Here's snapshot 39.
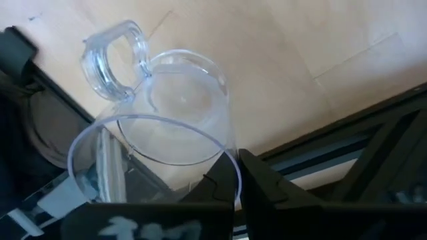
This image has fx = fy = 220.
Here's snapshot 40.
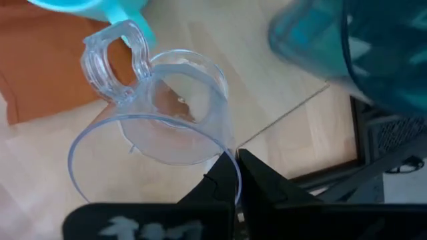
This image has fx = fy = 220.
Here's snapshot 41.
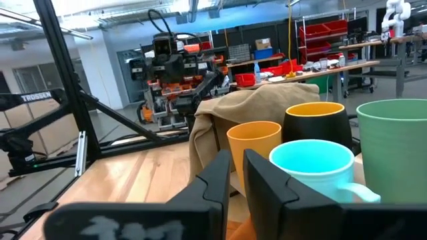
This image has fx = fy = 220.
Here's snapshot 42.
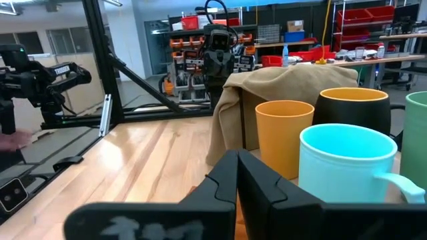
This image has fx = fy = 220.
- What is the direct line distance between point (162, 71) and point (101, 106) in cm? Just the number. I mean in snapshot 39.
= 9.5
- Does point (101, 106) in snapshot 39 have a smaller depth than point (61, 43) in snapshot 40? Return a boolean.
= true
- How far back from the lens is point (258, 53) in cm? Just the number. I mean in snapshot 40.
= 27.4
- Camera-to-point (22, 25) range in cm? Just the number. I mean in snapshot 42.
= 416.4
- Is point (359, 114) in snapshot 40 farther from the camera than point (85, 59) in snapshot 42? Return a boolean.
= false
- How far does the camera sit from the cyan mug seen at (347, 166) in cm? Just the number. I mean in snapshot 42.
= 18.9
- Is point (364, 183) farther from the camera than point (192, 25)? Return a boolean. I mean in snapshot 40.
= true
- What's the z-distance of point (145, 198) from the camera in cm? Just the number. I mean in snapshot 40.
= 34.2
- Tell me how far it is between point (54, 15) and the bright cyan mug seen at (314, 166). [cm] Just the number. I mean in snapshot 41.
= 78.0
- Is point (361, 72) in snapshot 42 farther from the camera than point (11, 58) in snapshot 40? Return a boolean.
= true
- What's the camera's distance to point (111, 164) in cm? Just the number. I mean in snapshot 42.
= 48.4
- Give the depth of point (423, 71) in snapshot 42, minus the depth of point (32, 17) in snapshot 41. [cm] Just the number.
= -63.7
